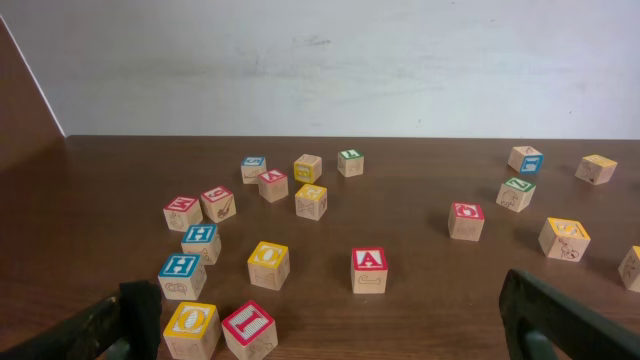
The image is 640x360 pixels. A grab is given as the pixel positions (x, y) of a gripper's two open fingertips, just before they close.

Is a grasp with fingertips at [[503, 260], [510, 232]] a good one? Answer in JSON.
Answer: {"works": false, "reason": "misses"}

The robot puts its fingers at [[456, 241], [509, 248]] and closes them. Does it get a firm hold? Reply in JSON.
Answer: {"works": false, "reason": "slips"}

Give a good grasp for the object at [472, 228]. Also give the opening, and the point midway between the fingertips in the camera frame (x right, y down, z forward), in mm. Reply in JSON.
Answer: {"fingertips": [[439, 225], [487, 230]], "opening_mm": 53, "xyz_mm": [165, 54, 374]}

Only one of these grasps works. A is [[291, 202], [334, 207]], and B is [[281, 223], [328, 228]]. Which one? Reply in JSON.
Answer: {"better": "A", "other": "misses"}

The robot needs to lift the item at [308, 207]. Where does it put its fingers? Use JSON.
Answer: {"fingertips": [[293, 202], [331, 212]]}

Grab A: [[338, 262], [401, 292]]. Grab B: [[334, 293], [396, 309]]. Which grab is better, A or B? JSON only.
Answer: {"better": "A", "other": "slips"}

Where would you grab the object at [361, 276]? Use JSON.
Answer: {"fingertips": [[341, 276], [394, 277]]}

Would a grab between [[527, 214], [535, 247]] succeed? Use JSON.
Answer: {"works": false, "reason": "slips"}

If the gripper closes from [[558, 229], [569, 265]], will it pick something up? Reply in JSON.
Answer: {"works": true}

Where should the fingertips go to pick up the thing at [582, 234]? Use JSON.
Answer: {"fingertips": [[532, 241], [587, 249]]}

